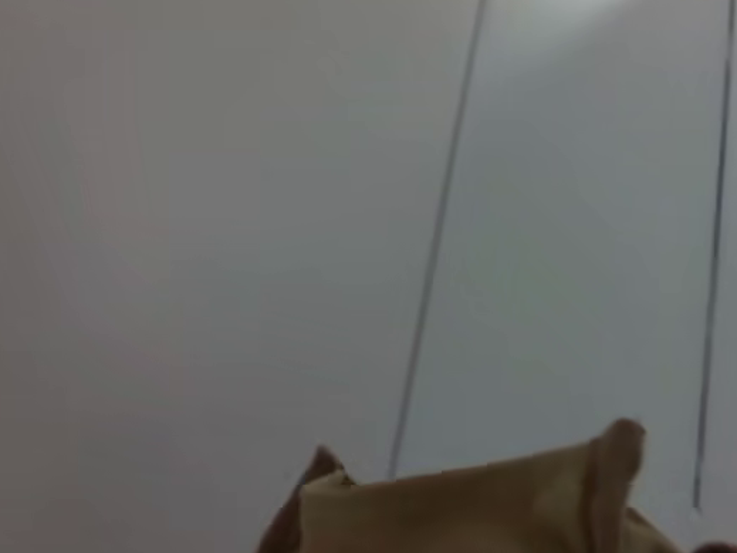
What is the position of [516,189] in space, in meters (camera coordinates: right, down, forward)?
(0.115, -0.068, 0.682)

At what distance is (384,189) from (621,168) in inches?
11.25

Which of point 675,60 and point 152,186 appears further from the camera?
point 675,60

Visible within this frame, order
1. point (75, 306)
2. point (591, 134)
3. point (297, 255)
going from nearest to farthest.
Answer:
point (75, 306) → point (297, 255) → point (591, 134)

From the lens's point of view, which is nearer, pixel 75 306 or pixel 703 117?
pixel 75 306

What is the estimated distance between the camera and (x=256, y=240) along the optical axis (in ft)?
1.682

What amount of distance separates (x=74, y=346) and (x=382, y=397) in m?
0.210

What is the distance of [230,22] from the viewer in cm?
51.7

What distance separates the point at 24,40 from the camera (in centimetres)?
43.0

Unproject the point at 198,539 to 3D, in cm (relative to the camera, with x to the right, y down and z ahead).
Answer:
(-9.1, 14.1, 46.1)

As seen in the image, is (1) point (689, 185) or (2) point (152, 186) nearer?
(2) point (152, 186)

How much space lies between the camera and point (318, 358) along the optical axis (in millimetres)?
533

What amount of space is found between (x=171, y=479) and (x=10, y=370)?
10.3 cm

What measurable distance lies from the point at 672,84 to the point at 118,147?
59.5 centimetres

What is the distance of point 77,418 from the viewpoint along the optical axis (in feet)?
1.404

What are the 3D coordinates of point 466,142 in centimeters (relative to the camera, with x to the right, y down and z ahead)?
(7.3, -10.0, 65.3)

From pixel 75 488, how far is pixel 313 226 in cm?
21.1

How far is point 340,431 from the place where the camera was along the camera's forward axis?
0.537 m

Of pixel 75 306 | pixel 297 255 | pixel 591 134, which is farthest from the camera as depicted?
pixel 591 134

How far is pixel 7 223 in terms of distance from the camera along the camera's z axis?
16.32 inches

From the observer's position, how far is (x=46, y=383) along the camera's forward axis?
0.420 metres

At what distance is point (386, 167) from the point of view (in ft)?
1.948

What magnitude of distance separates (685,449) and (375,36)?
45.4 centimetres
